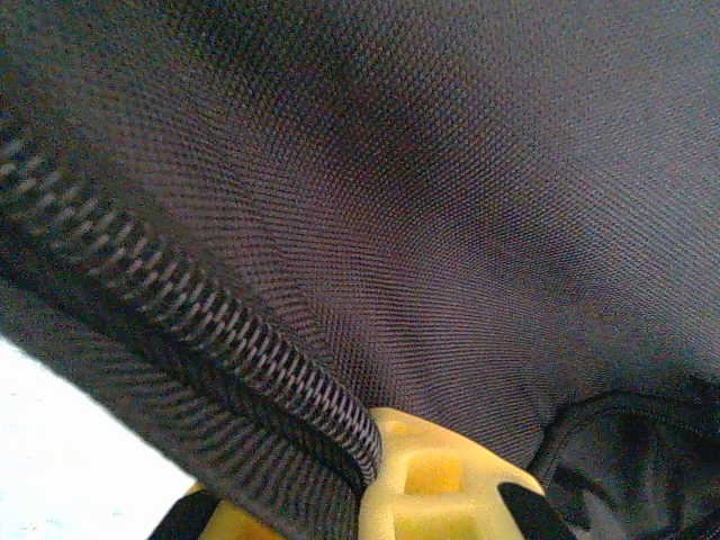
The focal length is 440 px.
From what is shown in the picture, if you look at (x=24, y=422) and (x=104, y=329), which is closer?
(x=104, y=329)

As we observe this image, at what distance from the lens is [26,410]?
0.140 meters

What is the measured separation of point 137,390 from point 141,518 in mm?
155

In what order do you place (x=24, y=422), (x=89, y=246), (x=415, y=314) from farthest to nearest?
(x=24, y=422), (x=415, y=314), (x=89, y=246)

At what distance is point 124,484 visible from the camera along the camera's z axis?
16.2 cm

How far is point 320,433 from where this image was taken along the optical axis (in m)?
0.063

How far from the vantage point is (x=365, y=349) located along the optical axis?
10.8 centimetres

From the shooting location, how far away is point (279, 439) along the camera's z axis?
2.42 inches

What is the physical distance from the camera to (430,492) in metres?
0.072

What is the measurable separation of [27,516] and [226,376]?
0.501ft

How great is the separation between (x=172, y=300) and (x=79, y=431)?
0.131 m

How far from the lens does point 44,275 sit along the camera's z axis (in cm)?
4.8

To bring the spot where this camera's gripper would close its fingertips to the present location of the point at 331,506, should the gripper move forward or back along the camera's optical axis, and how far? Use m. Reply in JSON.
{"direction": "back", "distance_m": 0.036}

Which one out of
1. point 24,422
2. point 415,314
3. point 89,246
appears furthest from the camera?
point 24,422

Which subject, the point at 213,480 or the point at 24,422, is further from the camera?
the point at 24,422

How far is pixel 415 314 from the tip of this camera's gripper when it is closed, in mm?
37

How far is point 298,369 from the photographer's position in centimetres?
6.0

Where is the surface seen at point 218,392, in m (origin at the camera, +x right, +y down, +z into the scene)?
(-0.018, 0.016, 0.057)

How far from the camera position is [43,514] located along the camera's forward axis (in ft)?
0.504

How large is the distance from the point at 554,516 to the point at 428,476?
21 millimetres

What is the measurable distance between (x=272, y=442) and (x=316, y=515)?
0.011 m

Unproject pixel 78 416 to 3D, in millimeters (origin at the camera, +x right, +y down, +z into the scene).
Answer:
(-93, 49, 147)

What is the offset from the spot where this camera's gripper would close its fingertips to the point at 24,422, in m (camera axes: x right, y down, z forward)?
(-0.107, 0.014, 0.047)

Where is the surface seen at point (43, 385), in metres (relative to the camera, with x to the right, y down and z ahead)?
(-0.099, 0.036, 0.139)
